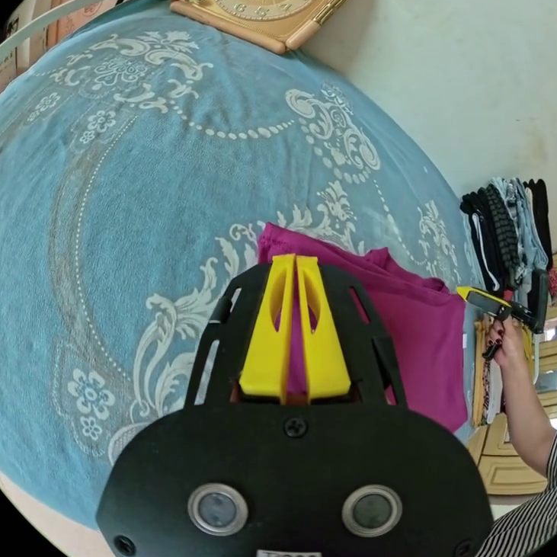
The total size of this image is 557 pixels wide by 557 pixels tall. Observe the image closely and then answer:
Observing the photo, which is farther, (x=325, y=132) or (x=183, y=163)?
(x=325, y=132)

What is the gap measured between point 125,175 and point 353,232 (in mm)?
426

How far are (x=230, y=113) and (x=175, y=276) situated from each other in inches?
13.42

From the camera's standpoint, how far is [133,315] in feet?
0.71

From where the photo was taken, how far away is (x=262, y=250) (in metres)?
0.31

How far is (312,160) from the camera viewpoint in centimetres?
41.9

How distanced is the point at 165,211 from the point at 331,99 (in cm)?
66.1

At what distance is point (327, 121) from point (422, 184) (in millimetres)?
529

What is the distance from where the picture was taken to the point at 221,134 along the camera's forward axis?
0.32m

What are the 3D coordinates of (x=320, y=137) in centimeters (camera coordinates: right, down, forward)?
(10.1, -35.2, 45.5)

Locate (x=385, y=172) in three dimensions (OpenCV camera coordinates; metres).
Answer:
(0.341, -0.337, 0.574)

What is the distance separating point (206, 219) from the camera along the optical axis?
0.937 feet

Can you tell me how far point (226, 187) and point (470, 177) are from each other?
1.48 m

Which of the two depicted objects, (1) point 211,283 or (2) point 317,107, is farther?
(2) point 317,107

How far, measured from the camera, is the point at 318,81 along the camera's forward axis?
54.0cm

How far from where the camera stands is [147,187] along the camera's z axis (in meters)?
0.25

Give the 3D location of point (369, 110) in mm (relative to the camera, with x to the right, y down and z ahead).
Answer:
(354, -668, 639)

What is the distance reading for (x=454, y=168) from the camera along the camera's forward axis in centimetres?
89.1

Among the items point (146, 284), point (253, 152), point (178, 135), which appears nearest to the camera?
point (146, 284)

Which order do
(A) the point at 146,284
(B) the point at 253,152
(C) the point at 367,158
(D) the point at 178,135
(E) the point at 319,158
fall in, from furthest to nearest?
(C) the point at 367,158 > (E) the point at 319,158 > (B) the point at 253,152 > (D) the point at 178,135 > (A) the point at 146,284

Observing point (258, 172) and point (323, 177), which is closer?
point (258, 172)

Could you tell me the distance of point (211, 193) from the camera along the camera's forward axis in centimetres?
29.6

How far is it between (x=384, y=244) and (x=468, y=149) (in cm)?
104.7
